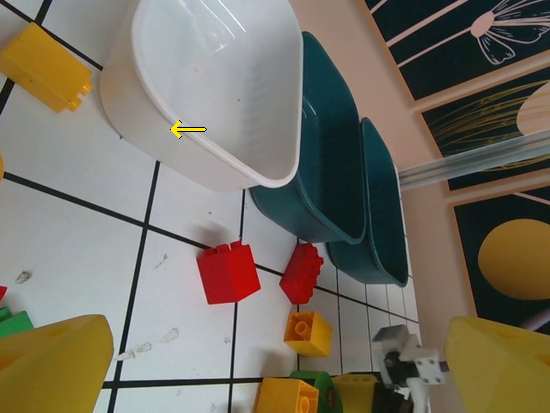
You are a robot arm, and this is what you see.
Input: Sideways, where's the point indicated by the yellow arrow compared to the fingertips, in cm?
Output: Close to 6.5 centimeters left.
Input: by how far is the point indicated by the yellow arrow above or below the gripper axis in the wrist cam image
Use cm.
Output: It's 2.3 centimeters up.
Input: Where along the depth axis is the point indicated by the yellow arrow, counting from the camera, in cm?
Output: About 21.0 centimeters from the camera.
